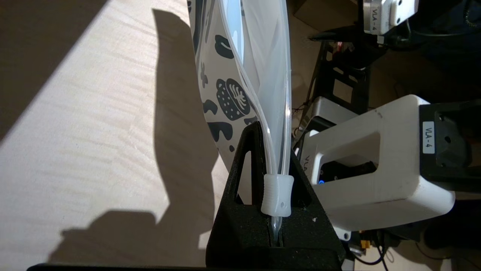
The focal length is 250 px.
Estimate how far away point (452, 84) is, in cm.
163.8
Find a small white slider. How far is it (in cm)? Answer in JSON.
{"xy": [277, 196], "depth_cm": 8.0}
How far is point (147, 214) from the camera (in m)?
0.220
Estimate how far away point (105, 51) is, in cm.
24.1
